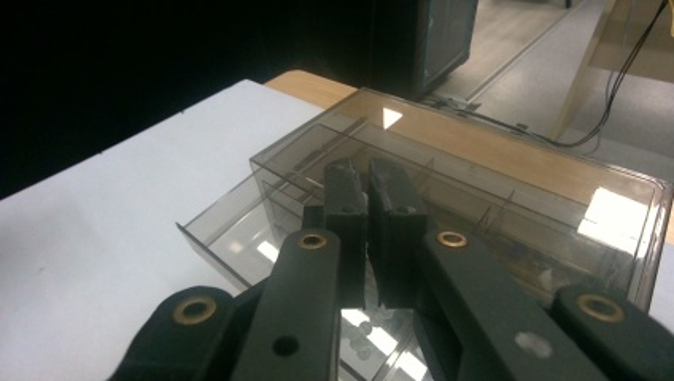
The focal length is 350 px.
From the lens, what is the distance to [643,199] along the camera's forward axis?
0.648 feet

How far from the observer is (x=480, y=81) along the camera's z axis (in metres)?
1.829

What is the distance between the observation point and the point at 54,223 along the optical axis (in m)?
0.368

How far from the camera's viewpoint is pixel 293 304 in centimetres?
5.7

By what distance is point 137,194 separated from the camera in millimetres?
392

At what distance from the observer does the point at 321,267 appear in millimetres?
66

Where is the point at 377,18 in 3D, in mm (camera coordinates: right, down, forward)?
(171, -716, 1433)

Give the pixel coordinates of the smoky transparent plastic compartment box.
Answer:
(509,191)

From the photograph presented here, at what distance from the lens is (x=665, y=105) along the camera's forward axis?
59.30 inches

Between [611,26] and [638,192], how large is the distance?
4.612ft

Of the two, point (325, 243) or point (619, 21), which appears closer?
point (325, 243)

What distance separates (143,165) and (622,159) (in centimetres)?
156.5

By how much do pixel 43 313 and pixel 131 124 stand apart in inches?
24.20

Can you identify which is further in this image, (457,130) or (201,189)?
(201,189)

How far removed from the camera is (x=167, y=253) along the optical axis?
1.073 feet

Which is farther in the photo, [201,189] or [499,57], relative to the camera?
[499,57]

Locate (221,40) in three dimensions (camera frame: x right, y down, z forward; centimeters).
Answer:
(-30.7, -40.2, 92.2)

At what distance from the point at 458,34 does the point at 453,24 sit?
0.360 ft
